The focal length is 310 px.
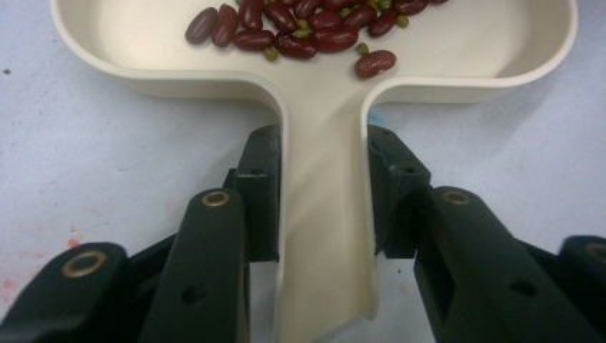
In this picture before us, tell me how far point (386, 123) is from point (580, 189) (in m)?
0.079

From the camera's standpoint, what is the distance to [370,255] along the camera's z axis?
92mm

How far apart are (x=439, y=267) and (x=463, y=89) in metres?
0.058

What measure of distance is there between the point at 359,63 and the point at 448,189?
2.22 inches

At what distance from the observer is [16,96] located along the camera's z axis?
0.362 ft

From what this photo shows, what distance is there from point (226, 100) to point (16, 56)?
0.079 m

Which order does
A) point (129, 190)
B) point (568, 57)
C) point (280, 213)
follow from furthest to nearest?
1. point (568, 57)
2. point (129, 190)
3. point (280, 213)

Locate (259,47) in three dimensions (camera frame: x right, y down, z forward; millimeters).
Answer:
(-16, -47, 118)

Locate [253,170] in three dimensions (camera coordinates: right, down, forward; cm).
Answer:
(-1.1, 0.0, 7.5)

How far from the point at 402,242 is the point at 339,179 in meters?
0.030

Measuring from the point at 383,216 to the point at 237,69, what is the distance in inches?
3.04

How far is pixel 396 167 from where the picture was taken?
0.248 feet

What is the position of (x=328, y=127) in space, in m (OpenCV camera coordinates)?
(0.009, -0.015, 0.105)

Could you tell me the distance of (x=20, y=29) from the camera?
0.378ft

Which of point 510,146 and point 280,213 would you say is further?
point 510,146

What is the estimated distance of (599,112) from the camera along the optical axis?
4.83 inches

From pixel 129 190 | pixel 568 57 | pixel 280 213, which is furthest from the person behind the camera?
pixel 568 57

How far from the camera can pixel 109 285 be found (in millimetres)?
49

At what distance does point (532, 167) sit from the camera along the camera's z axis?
117mm

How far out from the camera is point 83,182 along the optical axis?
4.17 inches

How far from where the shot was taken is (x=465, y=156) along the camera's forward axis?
0.116m

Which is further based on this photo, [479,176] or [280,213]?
[479,176]

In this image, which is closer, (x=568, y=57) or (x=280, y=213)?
(x=280, y=213)
